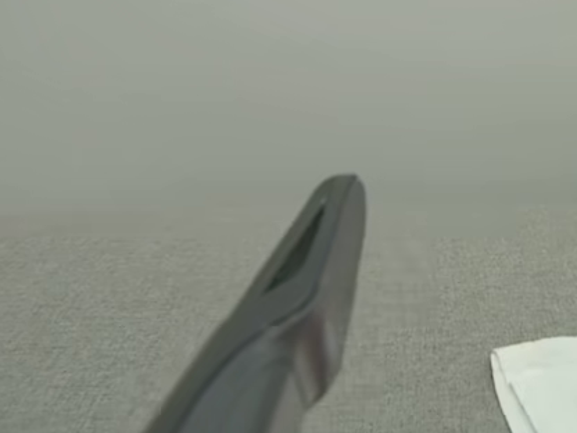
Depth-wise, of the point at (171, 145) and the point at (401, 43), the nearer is the point at (401, 43).
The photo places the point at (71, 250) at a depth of 41.8 cm.
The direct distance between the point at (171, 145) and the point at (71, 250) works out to 37.4 cm.
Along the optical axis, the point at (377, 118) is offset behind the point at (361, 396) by 43.5 cm.
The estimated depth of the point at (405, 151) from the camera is 73.4 cm.
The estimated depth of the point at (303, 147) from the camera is 75.3 cm.
